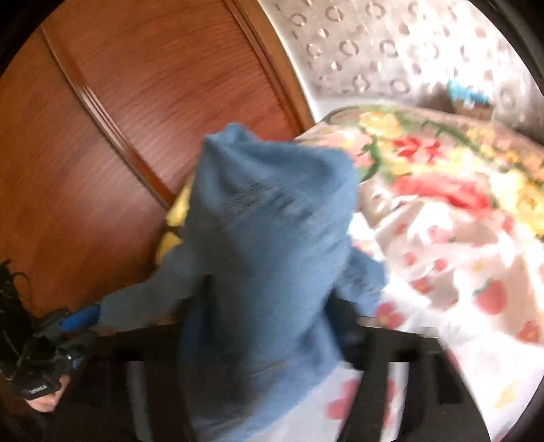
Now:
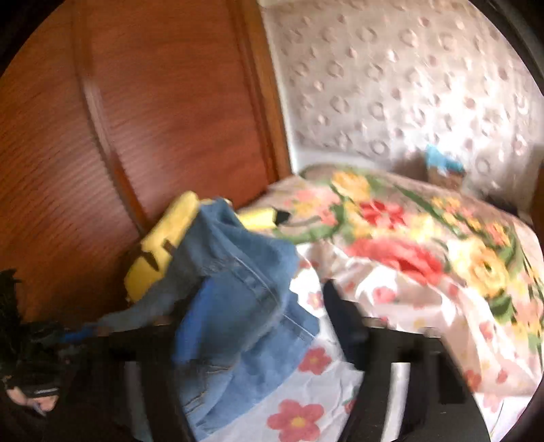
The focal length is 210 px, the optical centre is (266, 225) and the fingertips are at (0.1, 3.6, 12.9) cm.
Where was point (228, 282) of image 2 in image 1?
[259, 222]
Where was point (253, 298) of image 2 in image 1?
[302, 239]
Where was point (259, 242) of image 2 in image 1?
[299, 156]
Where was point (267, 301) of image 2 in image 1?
[320, 240]
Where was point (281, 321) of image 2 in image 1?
[343, 271]
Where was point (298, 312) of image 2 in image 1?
[359, 258]
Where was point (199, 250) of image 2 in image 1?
[215, 187]
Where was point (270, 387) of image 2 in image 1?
[328, 369]
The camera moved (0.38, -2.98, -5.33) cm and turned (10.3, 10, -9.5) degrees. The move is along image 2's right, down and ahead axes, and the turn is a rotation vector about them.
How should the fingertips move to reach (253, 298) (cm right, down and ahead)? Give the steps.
Match in image 1: (302, 239)
Lens distortion: too large to triangulate
Estimated depth ≈ 15.1 cm
Right of the camera ≈ -1.0 cm
Down from the camera ≈ 5.5 cm
From the fingertips = (right, down, depth) - fingertips = (-1.0, 5.5, 15.1) - (0.1, 3.6, 12.9) = (-1.1, 1.9, 2.2) cm
Would closing now pinch that exact spot? no
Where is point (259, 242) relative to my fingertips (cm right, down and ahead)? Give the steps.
Match in image 1: (299, 156)
Lens distortion: small
With the camera's turn undone = (299, 156) rotated by (-10.3, -10, 9.5) degrees = (269, 200)
Parallax in y = 200 - 242 = -42 px
Pixels from centre = 200 - 225 = -25 px
Depth = (focal length * move down - pixels from centre * move ahead) / parallax = (210 * (-2.98) - (-25) * (-5.33)) / (-42) = (-625.8 - 133.25) / (-42) = -759.05 / (-42) = 18.1 cm
Right of the camera = (x - centre x) * depth / focal length = (259 - 266) * 18.1 / 210 = -0.6 cm
Down from the camera = (y - centre y) * depth / focal length = (242 - 225) * 18.1 / 210 = 1.5 cm
From the fingertips = (right, down, depth) - fingertips = (-0.6, 1.5, 18.1) - (0.1, 3.6, 12.9) = (-0.7, -2.1, 5.2) cm
Would closing now pinch that exact spot? no
